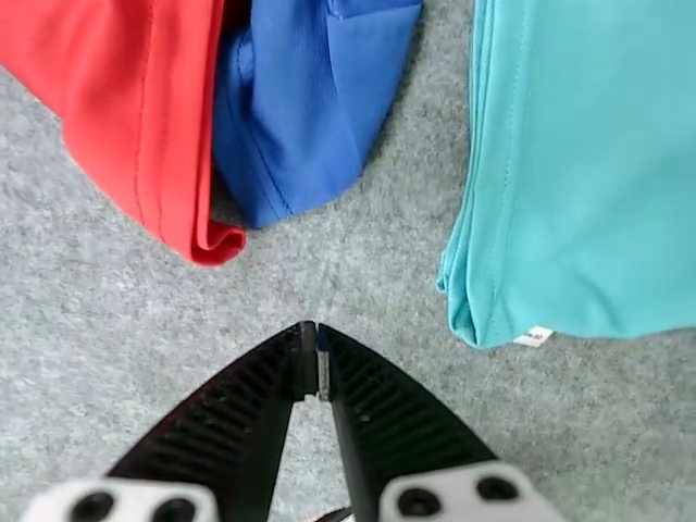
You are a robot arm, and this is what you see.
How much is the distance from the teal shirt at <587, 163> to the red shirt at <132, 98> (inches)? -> Close to 6.5 in.
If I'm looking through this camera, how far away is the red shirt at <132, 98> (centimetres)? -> About 14.2 cm.
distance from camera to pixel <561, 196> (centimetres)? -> I'd say 19.5 cm.
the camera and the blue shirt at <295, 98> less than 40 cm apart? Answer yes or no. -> Yes
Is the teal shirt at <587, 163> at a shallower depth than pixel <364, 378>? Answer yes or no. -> No
